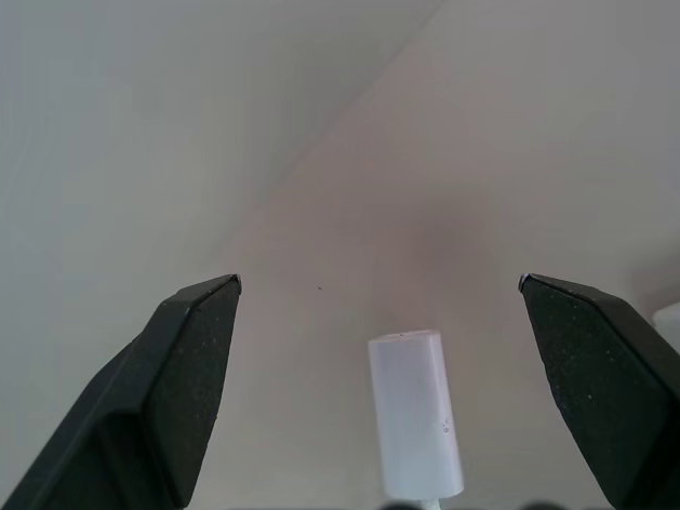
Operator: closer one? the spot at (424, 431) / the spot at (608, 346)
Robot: the spot at (608, 346)
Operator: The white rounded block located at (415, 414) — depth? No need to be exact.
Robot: 124 mm
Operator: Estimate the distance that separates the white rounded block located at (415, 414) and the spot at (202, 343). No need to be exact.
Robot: 73 mm
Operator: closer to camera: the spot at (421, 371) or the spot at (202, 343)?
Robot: the spot at (202, 343)
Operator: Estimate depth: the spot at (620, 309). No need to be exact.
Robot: 73 mm
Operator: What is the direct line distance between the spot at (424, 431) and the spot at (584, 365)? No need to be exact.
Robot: 59 mm
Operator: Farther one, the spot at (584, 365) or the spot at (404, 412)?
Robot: the spot at (404, 412)
